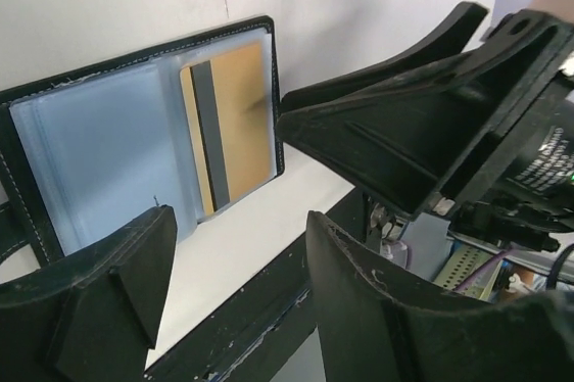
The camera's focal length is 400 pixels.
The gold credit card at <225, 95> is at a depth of 21.4 cm.
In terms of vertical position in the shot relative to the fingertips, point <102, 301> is further down.
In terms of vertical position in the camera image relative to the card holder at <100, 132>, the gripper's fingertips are further down.
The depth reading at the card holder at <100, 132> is 17.1 cm.
